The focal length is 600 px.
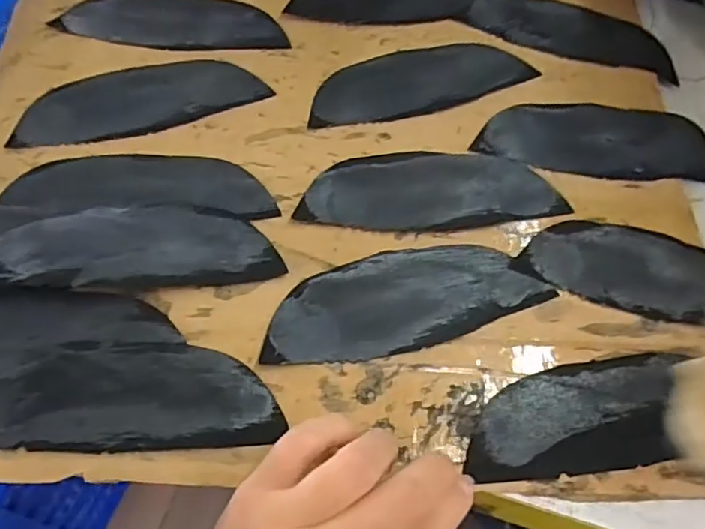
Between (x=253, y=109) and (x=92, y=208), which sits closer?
(x=92, y=208)

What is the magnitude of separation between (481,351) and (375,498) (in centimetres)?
9.6

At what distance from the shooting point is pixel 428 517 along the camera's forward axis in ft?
0.697

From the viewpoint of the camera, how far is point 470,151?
334 mm

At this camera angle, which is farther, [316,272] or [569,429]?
[316,272]

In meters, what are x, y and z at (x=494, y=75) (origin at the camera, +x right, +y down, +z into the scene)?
(0.086, -0.114, 0.366)

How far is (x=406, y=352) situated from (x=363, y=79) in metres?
0.171

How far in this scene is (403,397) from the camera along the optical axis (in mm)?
263

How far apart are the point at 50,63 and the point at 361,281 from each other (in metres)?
0.224

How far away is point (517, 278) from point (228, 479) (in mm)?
163

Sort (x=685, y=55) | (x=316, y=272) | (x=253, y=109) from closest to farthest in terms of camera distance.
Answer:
(x=316, y=272), (x=253, y=109), (x=685, y=55)

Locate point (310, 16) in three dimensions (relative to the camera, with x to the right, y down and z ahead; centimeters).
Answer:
(-2.6, -15.6, 37.8)

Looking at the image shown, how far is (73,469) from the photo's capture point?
23.4 cm

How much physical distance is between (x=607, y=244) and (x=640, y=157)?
0.066 metres

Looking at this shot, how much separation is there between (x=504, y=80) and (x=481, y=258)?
12.9 centimetres

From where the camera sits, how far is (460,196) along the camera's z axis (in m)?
0.317

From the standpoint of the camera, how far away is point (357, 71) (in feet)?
1.173

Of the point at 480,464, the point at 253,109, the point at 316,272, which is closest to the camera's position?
the point at 480,464

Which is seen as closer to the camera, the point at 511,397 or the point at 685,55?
the point at 511,397

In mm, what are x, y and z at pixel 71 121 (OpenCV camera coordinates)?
(-154, -78, 323)

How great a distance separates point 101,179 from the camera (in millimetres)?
302

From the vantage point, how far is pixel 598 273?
30.2 centimetres

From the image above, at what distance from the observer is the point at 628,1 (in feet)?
1.337
